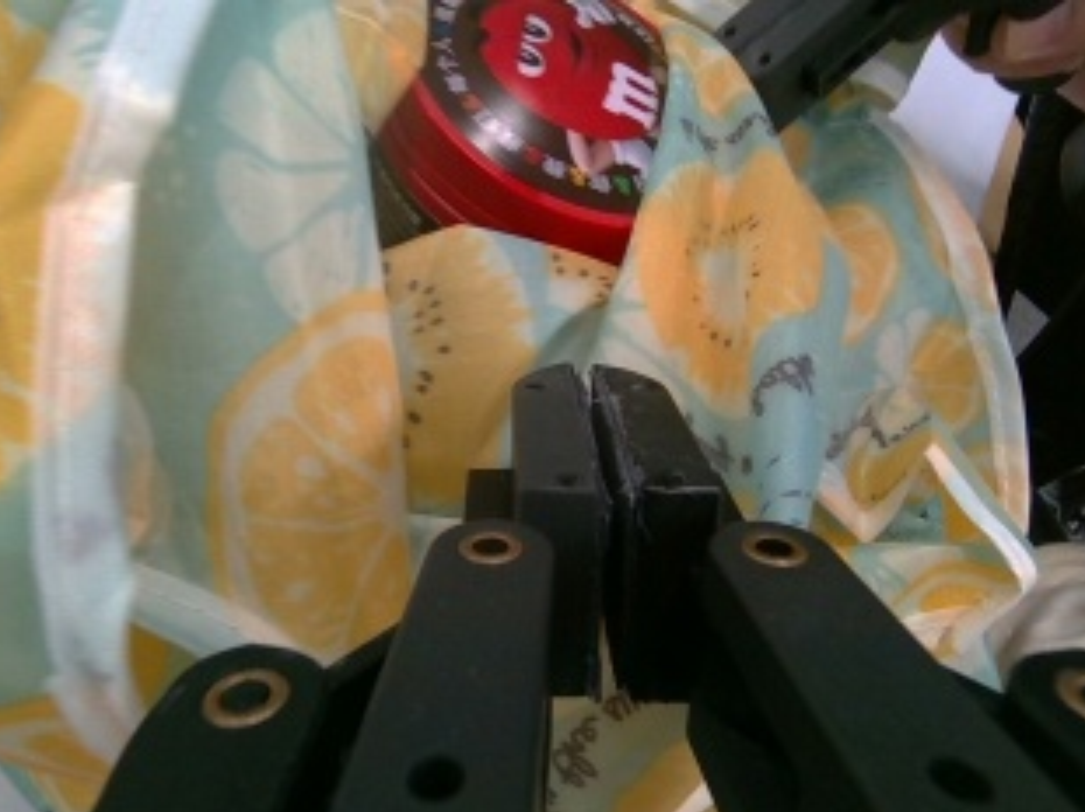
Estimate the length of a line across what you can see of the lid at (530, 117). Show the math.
Actual span ≈ 4.0 cm
Opposite edges: (404, 94), (656, 140)
Span in pixels = √((656 − 404)² + (140 − 94)²) = 256 px
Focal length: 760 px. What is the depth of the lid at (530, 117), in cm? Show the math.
Distance = focal length × actual span ÷ span in pixels = 760 × 4.0 ÷ 256 = 11.9 cm
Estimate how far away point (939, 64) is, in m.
0.355
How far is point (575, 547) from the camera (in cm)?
7.9
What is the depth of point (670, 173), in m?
0.114
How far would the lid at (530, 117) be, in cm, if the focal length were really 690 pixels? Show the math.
Distance = focal length × actual span ÷ span in pixels = 690 × 4.0 ÷ 256 = 10.8 cm
